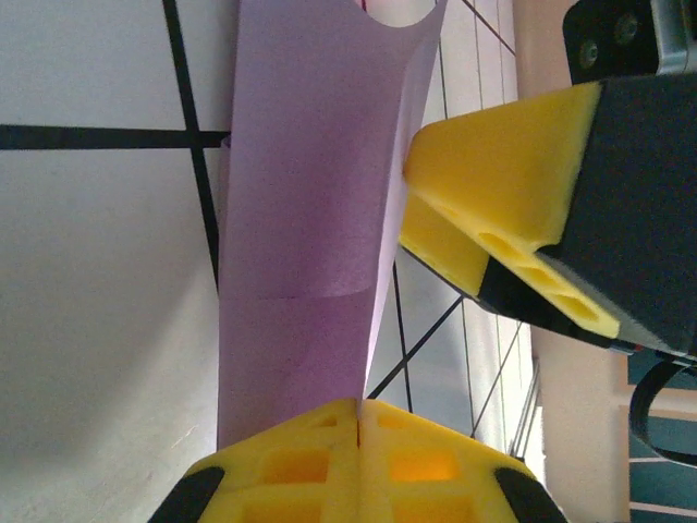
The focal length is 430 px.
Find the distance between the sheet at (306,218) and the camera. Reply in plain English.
Somewhere near 11.5 cm.
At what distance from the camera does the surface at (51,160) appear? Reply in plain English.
The camera is 7.4 cm from the surface at (51,160).
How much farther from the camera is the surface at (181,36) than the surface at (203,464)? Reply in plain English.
Estimated 3.1 cm.
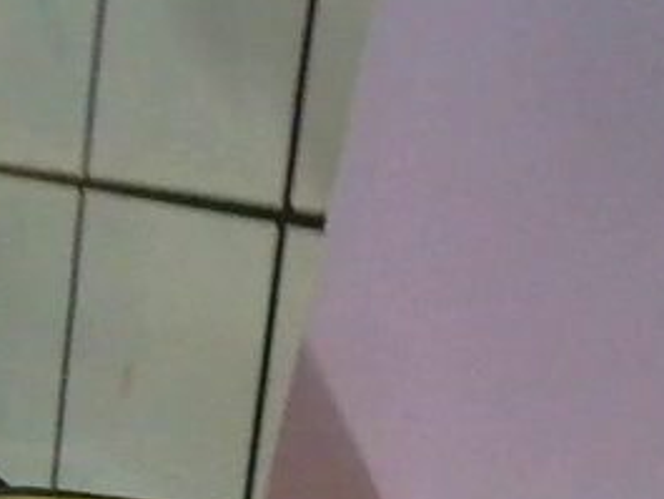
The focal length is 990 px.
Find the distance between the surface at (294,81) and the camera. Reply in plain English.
Somewhere near 21.5 cm.
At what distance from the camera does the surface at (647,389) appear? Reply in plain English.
The camera is 13.8 cm from the surface at (647,389).
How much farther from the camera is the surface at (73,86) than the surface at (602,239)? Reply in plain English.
Estimated 15.5 cm.
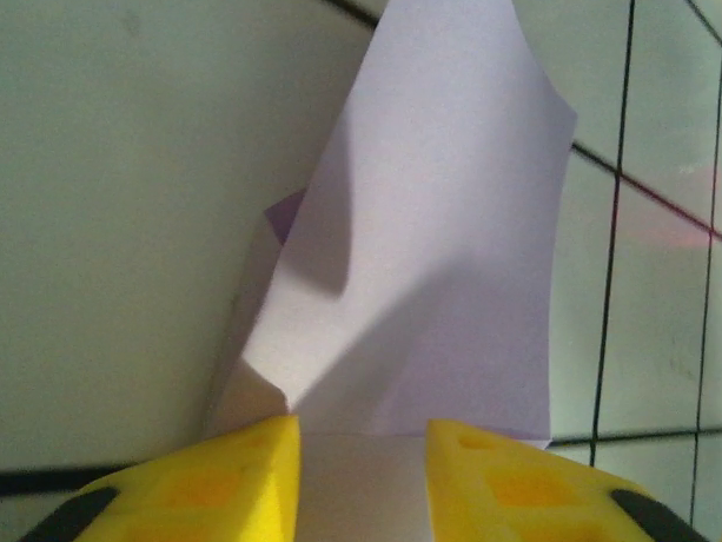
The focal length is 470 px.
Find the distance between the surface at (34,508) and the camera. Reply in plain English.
Somewhere near 7.0 cm.
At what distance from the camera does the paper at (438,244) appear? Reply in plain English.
The camera is 12.2 cm from the paper at (438,244).
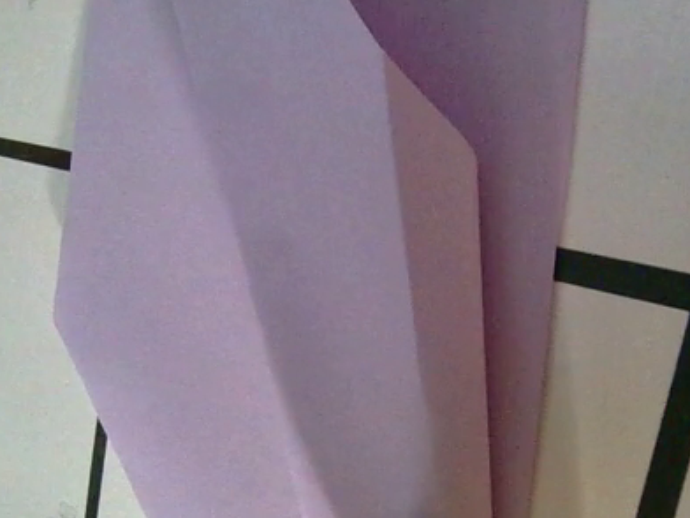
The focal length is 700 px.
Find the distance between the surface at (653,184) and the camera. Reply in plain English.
Somewhere near 7.6 cm.
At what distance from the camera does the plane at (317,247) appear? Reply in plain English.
The camera is 9.5 cm from the plane at (317,247).
